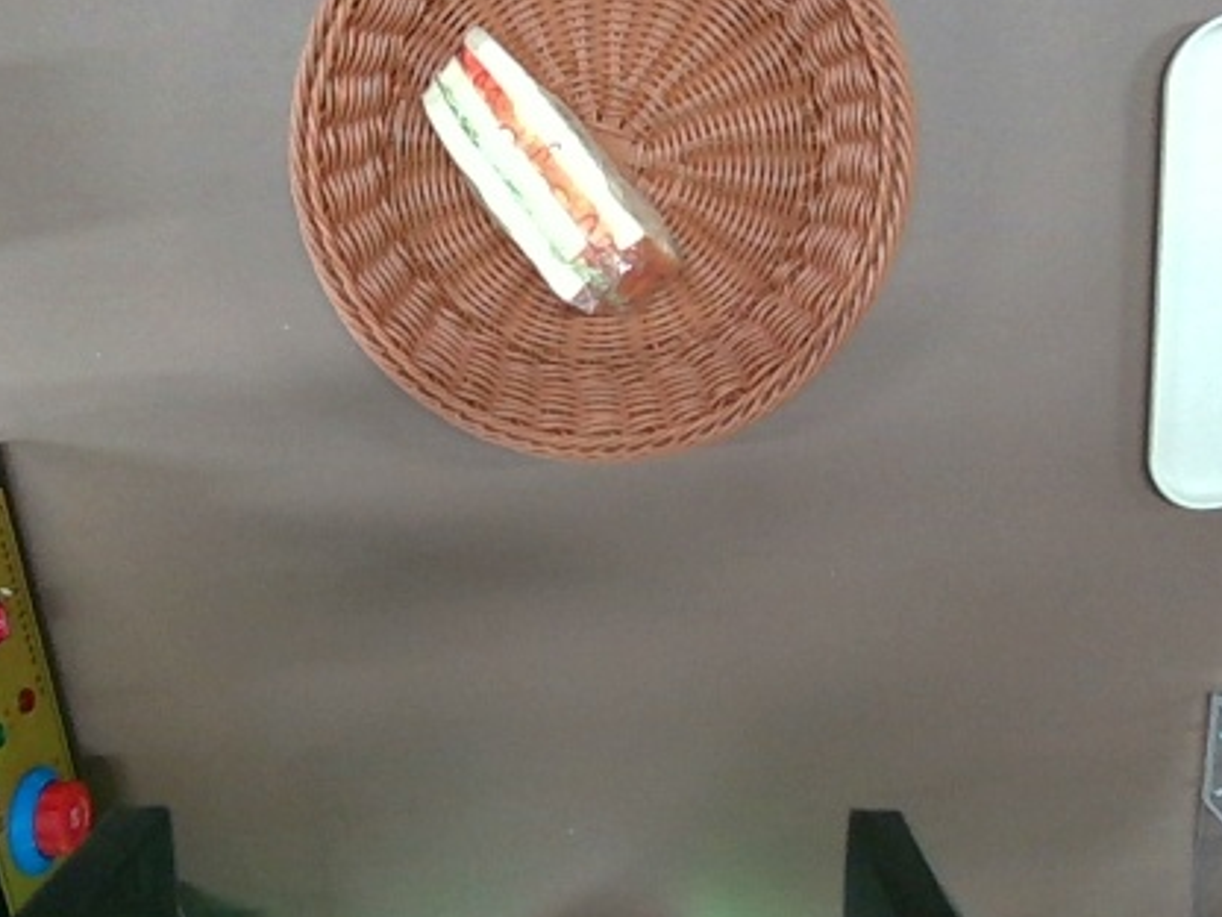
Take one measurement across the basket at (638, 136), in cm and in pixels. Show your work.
Real span: about 28.9 cm
Endpoints: (292, 136), (912, 136)
Span in the image = 912 - 292 = 620 px
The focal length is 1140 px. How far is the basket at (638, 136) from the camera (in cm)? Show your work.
Depth = focal length * real span / span in the image = 1140 * 28.9 / 620 = 53.1 cm
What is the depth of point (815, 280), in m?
0.571
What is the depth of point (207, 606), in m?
0.663
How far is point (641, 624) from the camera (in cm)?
67.0
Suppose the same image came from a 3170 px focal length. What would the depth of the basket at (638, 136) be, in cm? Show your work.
Depth = focal length * real span / span in the image = 3170 * 28.9 / 620 = 147.8 cm
